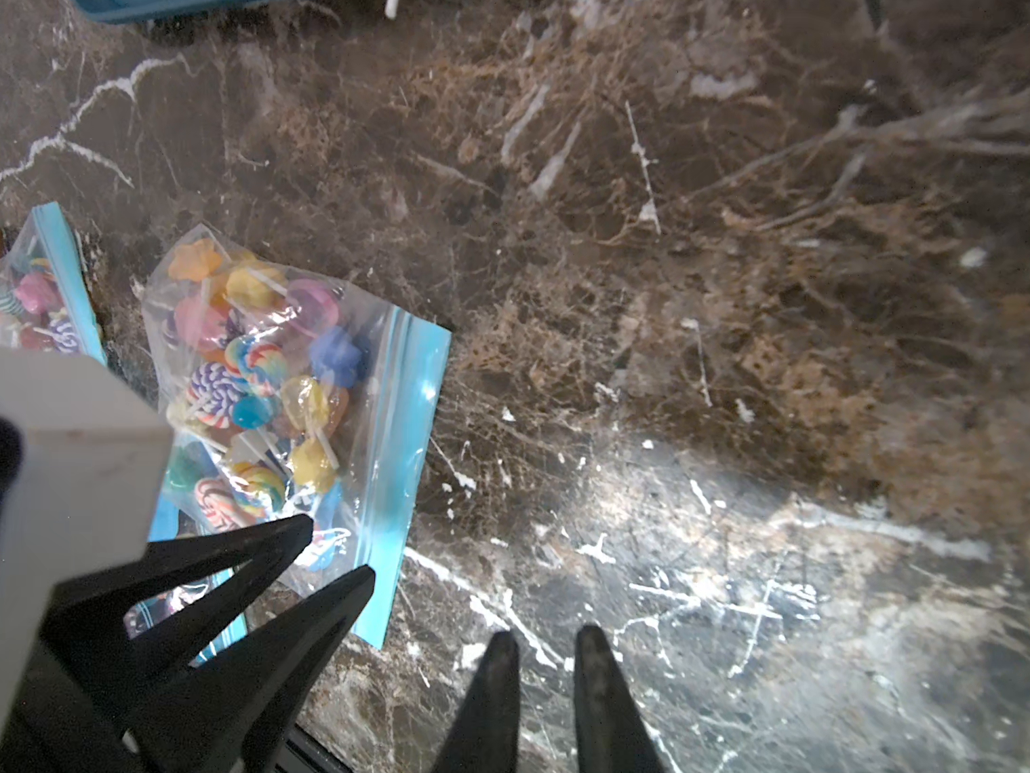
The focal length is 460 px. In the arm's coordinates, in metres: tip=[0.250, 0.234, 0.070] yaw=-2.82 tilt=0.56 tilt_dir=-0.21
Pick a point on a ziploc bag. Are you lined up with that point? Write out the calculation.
Ziploc bag: at (297, 368)
Going straight down, the gripper lands at: (637, 526)
Offset right in the picture ≈ -0.146 m
Offset up in the picture ≈ 0.040 m
Picture right, in the arm's axes = (cos(yaw), sin(yaw)) = (cos(-2.82), sin(-2.82)) = (-0.949, -0.316)
Picture up, in the arm's axes = (-sin(yaw), cos(yaw)) = (0.316, -0.949)
Move = offset right · picture right + offset up · picture up = -0.146 · (-0.949, -0.316) + 0.040 · (0.316, -0.949) = (0.151, 0.008) m
New position = tip + move = (0.250, 0.234) + (0.151, 0.008) = (0.401, 0.242) m
Length of the move = √(0.151² + 0.008²) = 0.151 m
Lined up (within 0.02 m)? 0.151 ≥ 0.02, so no
